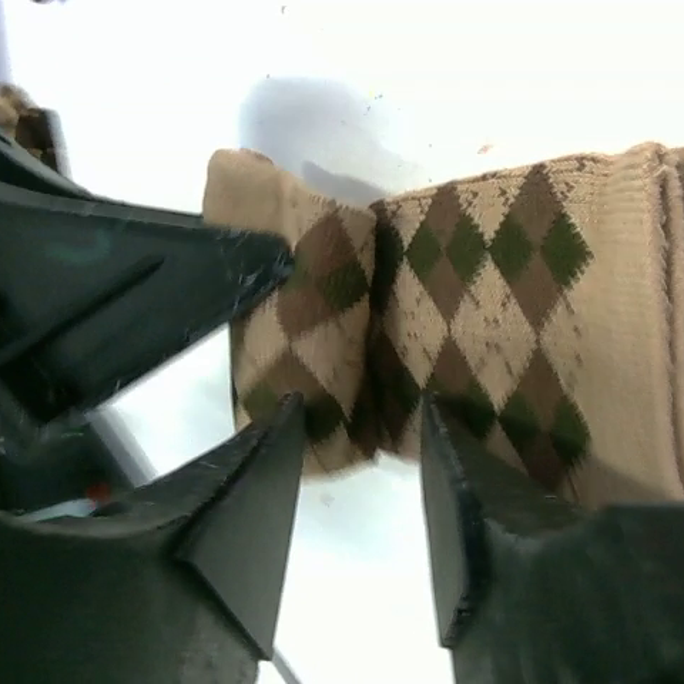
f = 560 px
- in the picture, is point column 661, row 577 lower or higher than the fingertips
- In the picture, point column 661, row 577 appears lower than the fingertips.
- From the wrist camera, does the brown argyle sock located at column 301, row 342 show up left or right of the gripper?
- Easy: left.
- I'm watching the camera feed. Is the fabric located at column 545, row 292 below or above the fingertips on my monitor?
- In the 2D image, the fabric located at column 545, row 292 is above the fingertips.
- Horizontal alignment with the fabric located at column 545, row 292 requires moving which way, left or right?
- It's right for the fabric located at column 545, row 292.
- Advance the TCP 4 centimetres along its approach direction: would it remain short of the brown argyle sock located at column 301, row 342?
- no
